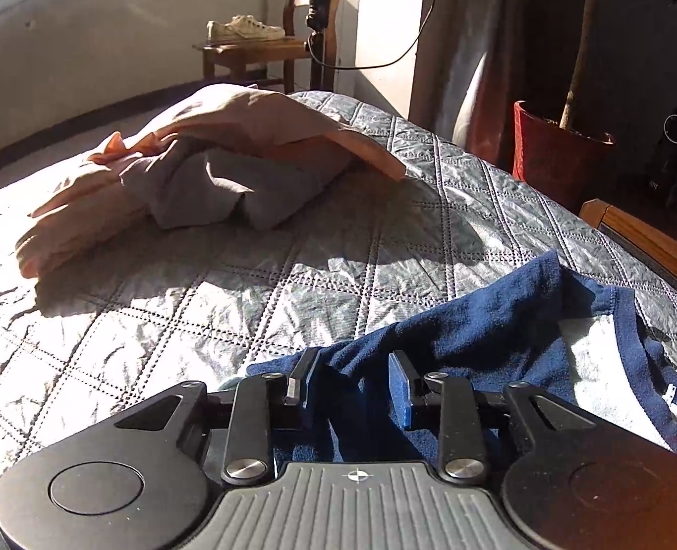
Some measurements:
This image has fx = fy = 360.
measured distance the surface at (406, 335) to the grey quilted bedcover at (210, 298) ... 112 mm
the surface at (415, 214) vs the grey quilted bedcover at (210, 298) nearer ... the grey quilted bedcover at (210, 298)
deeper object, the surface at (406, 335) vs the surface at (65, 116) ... the surface at (65, 116)
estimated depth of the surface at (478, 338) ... 171 mm
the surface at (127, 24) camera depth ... 1455 mm
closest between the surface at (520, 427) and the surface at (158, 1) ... the surface at (520, 427)
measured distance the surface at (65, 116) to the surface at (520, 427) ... 2412 mm
